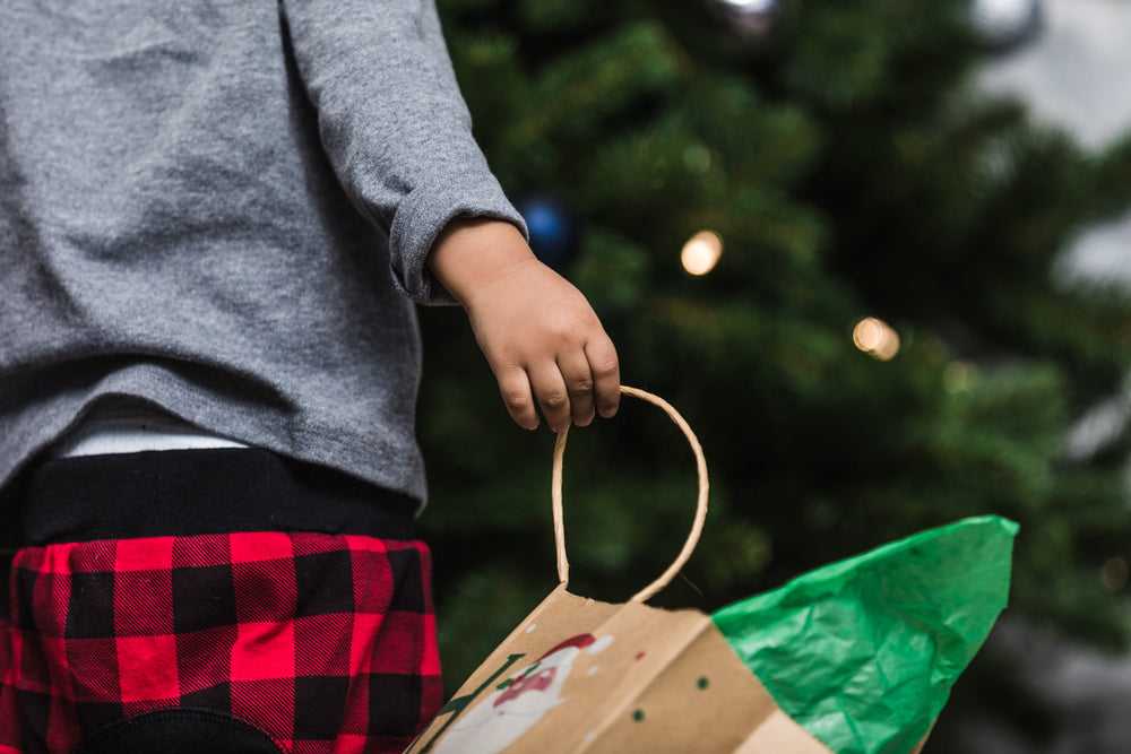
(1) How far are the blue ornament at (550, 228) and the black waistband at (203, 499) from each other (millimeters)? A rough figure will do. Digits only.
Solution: 329
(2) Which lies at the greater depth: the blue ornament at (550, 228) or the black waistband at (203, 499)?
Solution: blue ornament
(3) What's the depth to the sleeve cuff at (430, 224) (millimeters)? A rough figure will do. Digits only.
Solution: 619
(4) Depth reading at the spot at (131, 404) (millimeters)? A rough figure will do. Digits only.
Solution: 686
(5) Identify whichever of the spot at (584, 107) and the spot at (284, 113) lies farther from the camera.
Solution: spot at (584, 107)
